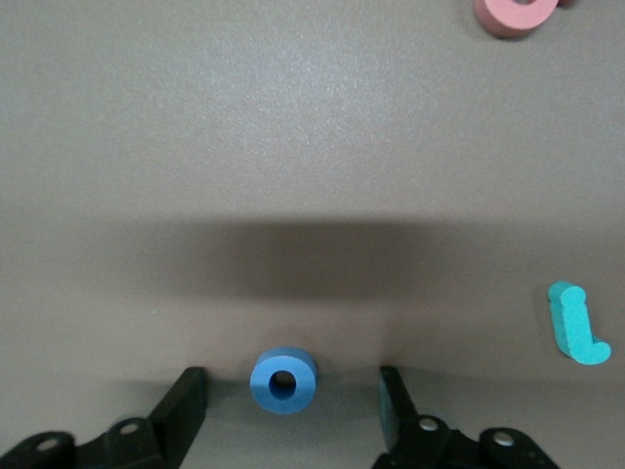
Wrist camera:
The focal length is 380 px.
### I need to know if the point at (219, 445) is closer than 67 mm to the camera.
No.

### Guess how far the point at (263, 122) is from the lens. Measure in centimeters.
13 cm.

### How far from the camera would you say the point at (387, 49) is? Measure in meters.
0.13 m.

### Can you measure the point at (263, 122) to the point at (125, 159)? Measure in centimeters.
5 cm.

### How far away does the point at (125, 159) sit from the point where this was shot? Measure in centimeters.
13 cm.

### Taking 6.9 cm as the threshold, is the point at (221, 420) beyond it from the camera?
Yes.

